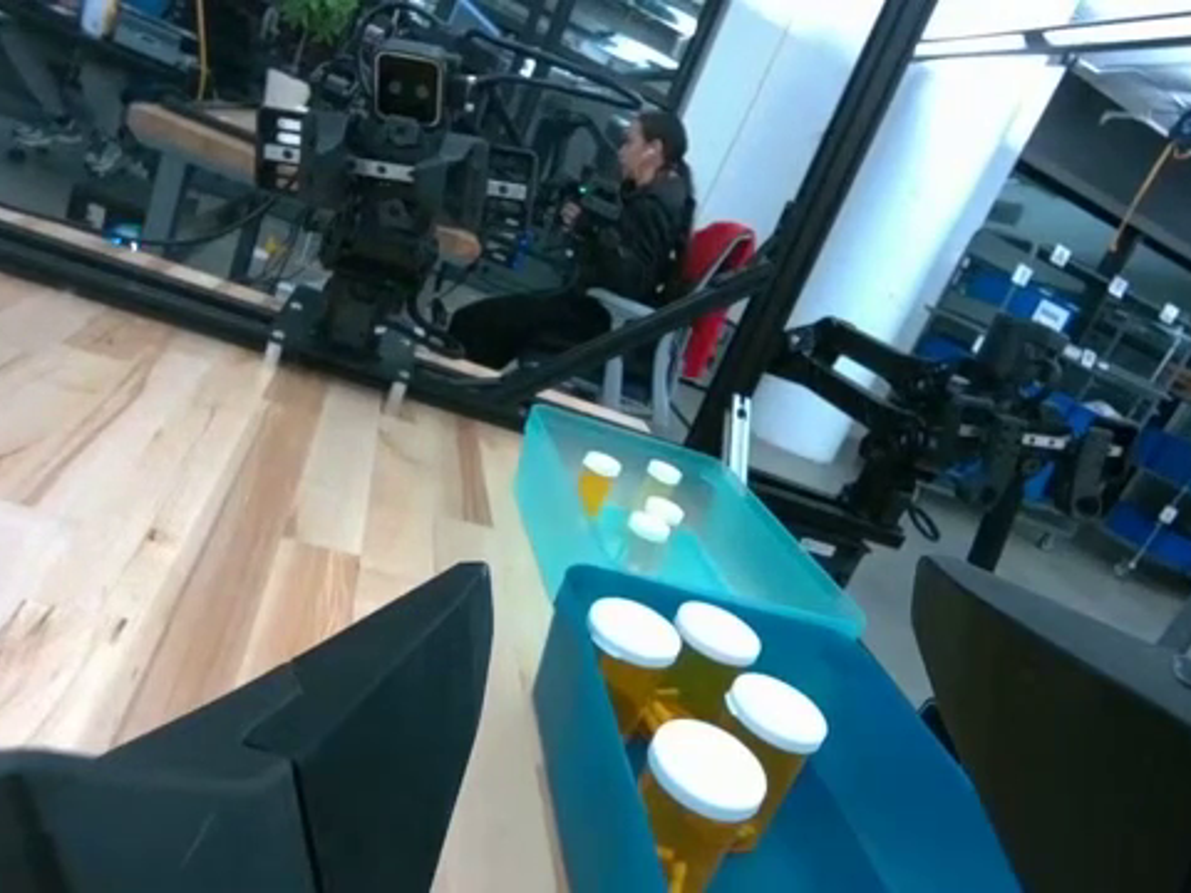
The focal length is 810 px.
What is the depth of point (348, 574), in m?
0.446
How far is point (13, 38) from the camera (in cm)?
334.6
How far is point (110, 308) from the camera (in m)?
0.643
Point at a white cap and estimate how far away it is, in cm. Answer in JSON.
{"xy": [708, 772], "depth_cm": 29.5}
